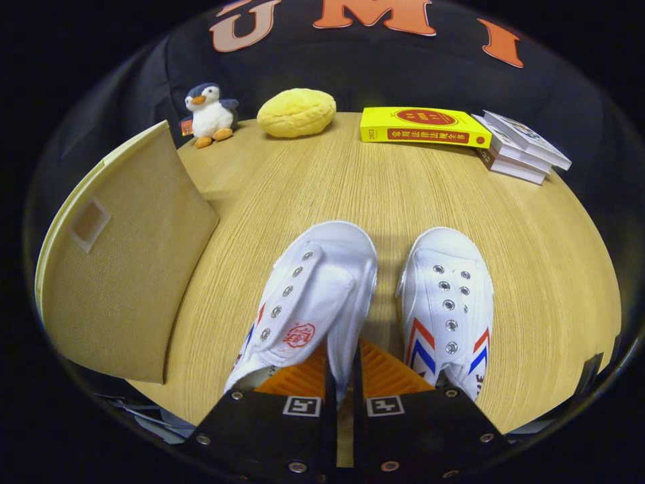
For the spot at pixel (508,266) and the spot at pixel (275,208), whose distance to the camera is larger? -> The spot at pixel (275,208).
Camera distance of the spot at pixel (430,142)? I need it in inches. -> 14.7 inches.
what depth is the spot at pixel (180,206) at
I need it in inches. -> 7.8 inches.
